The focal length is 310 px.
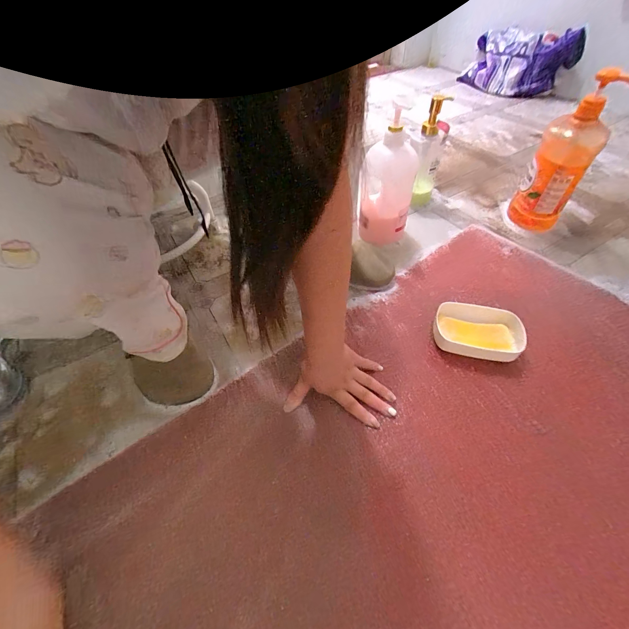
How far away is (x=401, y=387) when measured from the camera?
440mm

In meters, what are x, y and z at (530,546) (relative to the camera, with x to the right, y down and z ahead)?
(0.223, 0.240, 0.315)

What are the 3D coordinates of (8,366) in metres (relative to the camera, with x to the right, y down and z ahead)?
(-0.439, 0.074, 0.438)

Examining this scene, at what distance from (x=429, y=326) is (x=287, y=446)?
0.957 ft

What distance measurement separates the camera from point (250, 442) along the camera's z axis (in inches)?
15.86

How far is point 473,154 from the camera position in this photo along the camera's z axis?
2.933 feet

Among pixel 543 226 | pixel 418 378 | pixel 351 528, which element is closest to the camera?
pixel 351 528

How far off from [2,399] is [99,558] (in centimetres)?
26.8

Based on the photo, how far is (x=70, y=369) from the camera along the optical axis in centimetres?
47.0

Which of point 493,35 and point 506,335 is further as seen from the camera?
point 493,35

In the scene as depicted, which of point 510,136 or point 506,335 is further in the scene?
point 510,136

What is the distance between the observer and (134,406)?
43.0cm

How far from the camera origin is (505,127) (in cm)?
94.8

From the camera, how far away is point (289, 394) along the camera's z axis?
42.6 cm

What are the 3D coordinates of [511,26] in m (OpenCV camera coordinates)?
(0.668, -0.975, 1.033)

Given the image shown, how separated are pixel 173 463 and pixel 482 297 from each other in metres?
0.546

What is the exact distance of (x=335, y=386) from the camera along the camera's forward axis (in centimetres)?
42.8

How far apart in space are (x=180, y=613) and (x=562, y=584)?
0.370 meters

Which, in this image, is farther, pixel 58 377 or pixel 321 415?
pixel 58 377

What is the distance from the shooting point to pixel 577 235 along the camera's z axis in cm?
64.2

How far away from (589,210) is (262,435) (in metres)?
0.837

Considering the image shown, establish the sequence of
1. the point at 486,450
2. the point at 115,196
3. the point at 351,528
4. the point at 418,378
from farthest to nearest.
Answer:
the point at 418,378 → the point at 486,450 → the point at 351,528 → the point at 115,196

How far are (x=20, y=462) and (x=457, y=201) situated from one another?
91.5cm
